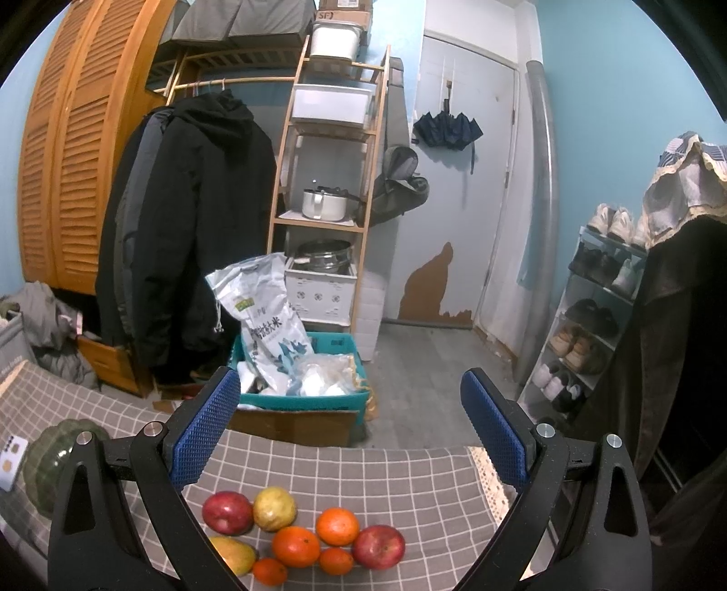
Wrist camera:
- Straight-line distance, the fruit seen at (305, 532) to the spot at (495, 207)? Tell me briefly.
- Just about 1887 mm.
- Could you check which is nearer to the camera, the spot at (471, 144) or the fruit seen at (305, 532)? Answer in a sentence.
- The fruit seen at (305, 532) is nearer.
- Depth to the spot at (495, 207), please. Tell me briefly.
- 1605 mm.
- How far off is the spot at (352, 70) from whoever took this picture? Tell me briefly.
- About 779 mm.
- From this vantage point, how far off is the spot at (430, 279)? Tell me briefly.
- Somewhere near 1759 mm.
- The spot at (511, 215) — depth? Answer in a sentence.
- That's 1548 mm.
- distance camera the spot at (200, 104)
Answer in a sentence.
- Its depth is about 551 mm.
